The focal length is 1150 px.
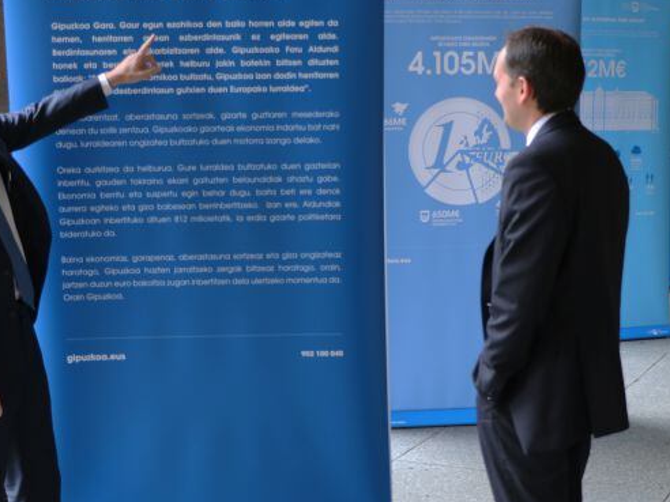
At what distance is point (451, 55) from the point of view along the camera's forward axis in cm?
542

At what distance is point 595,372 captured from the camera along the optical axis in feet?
8.66

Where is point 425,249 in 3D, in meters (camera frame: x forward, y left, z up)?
(5.56, -0.44, 0.01)

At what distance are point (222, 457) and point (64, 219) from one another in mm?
914

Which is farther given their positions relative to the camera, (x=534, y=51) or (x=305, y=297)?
(x=305, y=297)

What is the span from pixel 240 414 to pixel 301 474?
0.28 m

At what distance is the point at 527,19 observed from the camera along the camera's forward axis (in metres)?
5.43

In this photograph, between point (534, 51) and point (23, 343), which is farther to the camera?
point (23, 343)

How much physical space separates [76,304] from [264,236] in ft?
2.08

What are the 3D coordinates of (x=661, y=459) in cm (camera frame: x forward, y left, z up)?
(509, -145, -93)

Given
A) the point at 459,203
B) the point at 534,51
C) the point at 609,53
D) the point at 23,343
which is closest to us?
the point at 534,51

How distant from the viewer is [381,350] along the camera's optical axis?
374cm

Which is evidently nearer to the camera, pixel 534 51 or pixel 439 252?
pixel 534 51

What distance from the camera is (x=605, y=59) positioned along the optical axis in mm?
7274

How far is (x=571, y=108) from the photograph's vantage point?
272 centimetres

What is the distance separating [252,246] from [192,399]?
533mm

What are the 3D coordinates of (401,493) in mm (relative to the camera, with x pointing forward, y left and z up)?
(4701, -269, -987)

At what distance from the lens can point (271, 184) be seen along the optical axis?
3.63 metres

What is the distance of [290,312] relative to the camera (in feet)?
12.1

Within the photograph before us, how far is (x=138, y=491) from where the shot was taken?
3.77 meters

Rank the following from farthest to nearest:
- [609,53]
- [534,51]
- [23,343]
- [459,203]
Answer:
[609,53] > [459,203] > [23,343] > [534,51]

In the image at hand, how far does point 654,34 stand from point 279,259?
460cm

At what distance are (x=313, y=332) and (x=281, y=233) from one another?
13.2 inches
